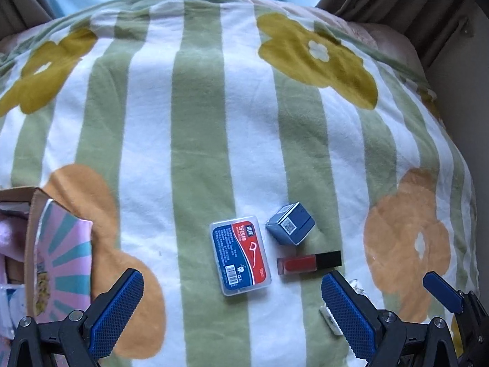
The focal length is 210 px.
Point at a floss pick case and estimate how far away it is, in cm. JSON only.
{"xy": [240, 255], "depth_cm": 20.7}
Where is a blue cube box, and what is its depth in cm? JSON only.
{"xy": [290, 223], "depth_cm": 21.7}
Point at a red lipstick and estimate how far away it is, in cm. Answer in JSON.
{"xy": [309, 263], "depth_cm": 22.8}
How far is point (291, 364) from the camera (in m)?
0.201
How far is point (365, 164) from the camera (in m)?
0.265
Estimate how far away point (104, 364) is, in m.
0.163
